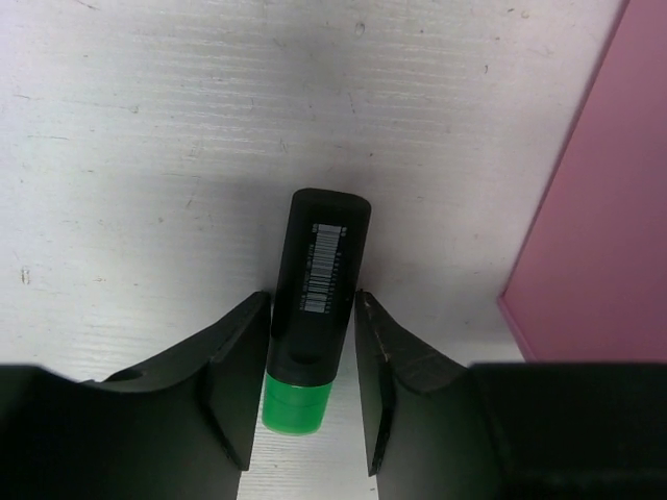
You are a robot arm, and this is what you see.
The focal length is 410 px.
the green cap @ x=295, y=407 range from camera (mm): 153
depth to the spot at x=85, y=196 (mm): 127
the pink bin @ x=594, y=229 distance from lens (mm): 104
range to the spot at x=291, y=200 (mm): 128
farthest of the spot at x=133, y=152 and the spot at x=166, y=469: spot at x=133, y=152
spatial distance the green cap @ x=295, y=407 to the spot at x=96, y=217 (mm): 96
